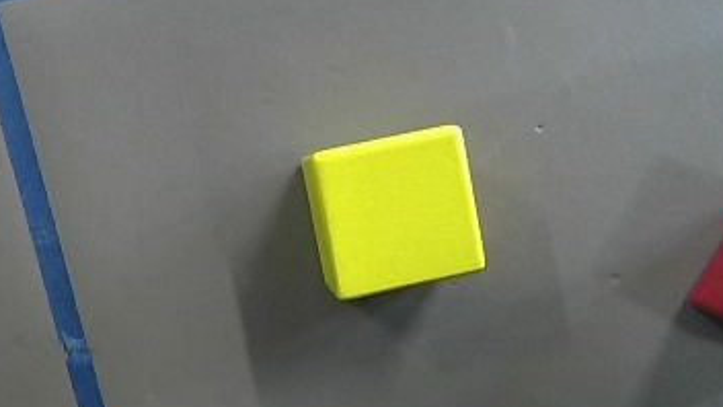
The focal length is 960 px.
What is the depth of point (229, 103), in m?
0.352
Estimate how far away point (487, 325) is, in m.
0.363
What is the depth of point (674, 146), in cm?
35.9
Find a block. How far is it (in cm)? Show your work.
Pixel: (393, 206)
Endpoints: (314, 228), (473, 196)
Span in pixels = √((473 − 314)² + (228 − 196)²) = 162 px
Physical span ≈ 5.3 cm
Depth = focal length × physical span ÷ span in pixels = 960 × 5.3 ÷ 162 = 31.4 cm
